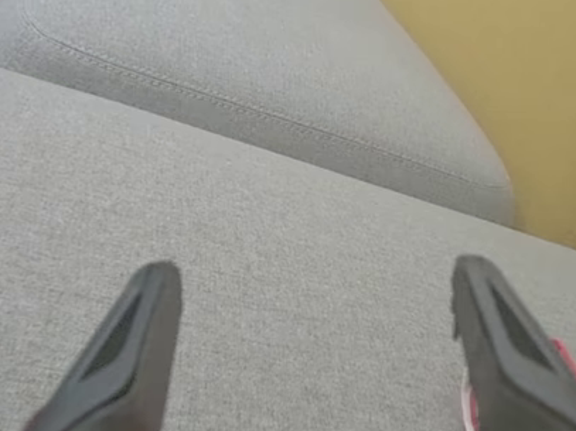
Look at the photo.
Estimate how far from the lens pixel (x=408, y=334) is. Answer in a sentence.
As far as I can tell, pixel (x=408, y=334) is 13.0 in from the camera.
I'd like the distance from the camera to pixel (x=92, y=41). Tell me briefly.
The photo places pixel (x=92, y=41) at a depth of 23.0 in.
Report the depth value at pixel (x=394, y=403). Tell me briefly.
The z-distance from the camera to pixel (x=394, y=403) is 11.3 in.
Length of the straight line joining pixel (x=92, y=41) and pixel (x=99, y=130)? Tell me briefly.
The 3D distance between pixel (x=92, y=41) and pixel (x=99, y=130) comes to 8.8 in.
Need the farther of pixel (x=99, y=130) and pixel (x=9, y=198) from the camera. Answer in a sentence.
Between pixel (x=99, y=130) and pixel (x=9, y=198), the object deeper in the scene is pixel (x=99, y=130).
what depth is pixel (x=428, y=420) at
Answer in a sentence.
In this image, the depth of pixel (x=428, y=420) is roughly 11.2 in.
